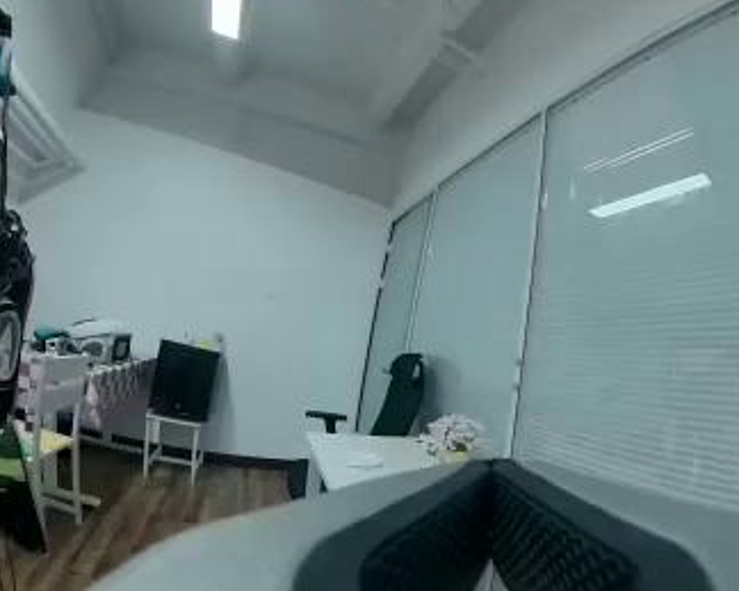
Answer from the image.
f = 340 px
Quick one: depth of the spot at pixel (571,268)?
1.070 metres.

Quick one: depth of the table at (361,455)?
1.230 metres.

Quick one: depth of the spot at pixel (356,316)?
3.204 metres.

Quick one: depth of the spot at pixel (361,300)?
3.233 metres.

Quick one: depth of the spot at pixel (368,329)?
3.221 metres.

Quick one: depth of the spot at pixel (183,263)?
2.851 metres.

